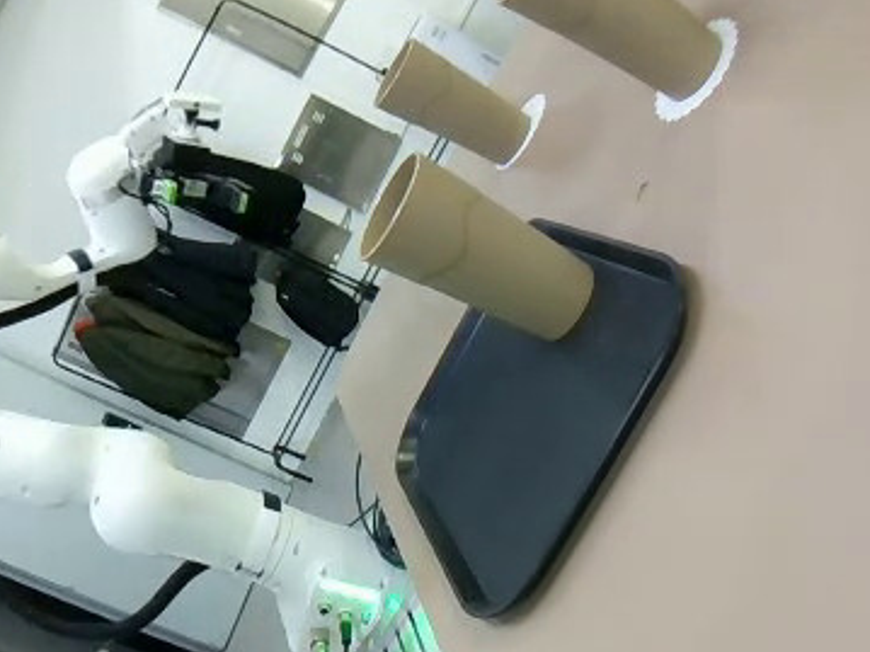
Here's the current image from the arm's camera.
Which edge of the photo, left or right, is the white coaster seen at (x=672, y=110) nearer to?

right

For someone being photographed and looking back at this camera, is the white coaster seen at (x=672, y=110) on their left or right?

left

